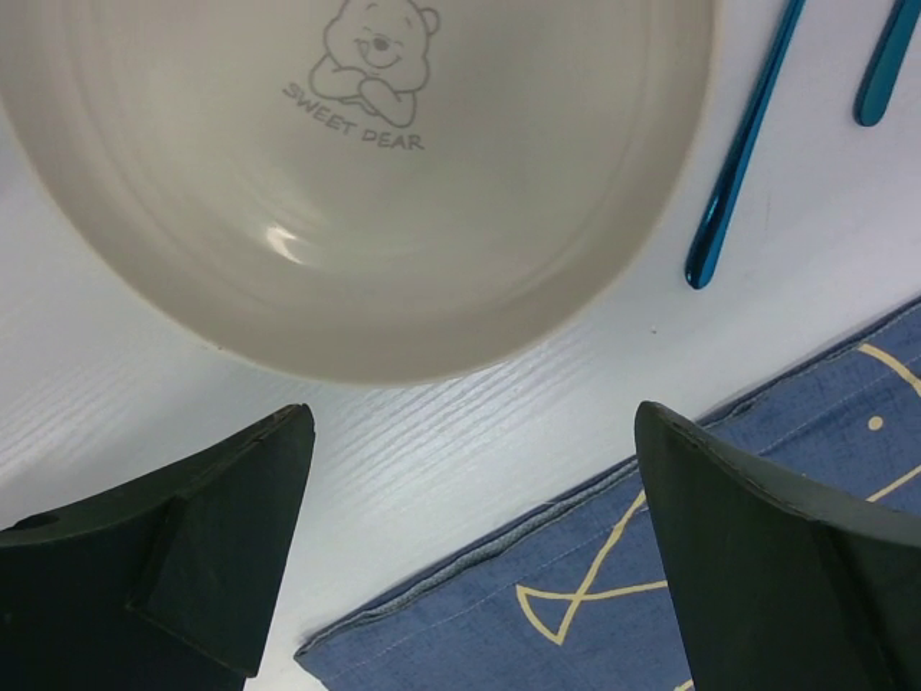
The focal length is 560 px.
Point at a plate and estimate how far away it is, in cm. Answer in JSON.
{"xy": [360, 190], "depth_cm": 18.9}
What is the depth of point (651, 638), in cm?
27.8
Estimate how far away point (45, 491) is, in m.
0.22
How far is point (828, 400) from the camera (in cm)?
23.5
